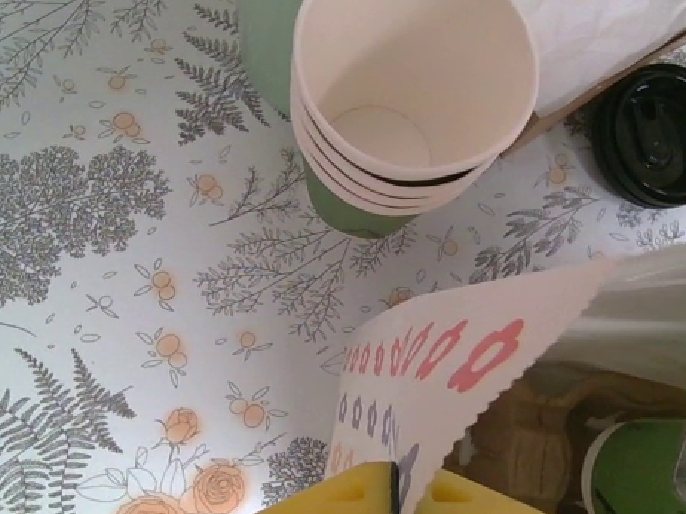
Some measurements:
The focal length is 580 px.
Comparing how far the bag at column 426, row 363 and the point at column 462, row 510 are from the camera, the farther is the bag at column 426, row 363.
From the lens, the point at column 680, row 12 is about 35 cm away.
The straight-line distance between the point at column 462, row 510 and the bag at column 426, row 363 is 3 cm.
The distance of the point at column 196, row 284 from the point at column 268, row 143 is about 9 cm.
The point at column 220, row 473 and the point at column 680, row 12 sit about 39 cm from each other.
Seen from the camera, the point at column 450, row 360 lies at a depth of 9 cm.
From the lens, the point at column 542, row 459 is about 29 cm away.
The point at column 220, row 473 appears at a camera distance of 32 cm.
